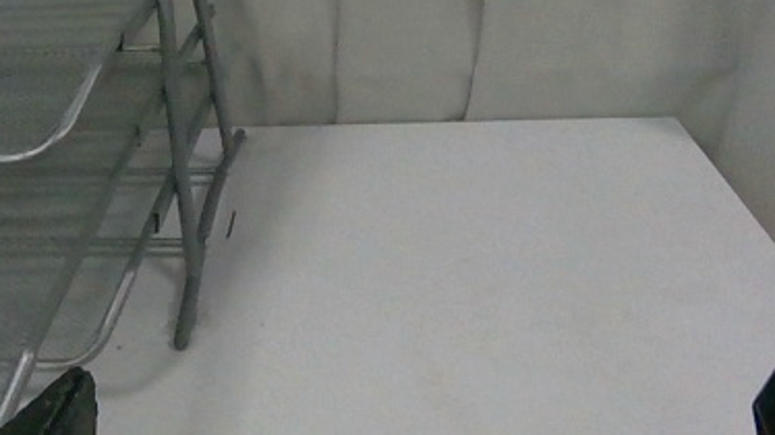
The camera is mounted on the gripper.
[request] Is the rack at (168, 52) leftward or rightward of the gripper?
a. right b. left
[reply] b
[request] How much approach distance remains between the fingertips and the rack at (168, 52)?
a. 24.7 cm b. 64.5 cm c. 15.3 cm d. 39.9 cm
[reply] d
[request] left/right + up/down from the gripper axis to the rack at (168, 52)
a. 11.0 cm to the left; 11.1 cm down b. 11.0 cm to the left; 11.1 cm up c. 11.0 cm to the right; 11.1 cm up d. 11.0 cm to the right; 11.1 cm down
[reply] a
